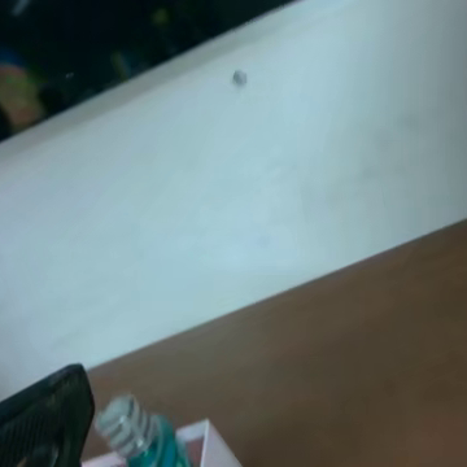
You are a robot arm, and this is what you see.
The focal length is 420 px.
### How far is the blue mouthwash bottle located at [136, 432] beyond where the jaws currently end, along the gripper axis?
Around 13.7 cm forward.

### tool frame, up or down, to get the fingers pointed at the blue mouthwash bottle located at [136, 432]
Go down.

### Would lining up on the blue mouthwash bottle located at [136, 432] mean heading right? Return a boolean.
False

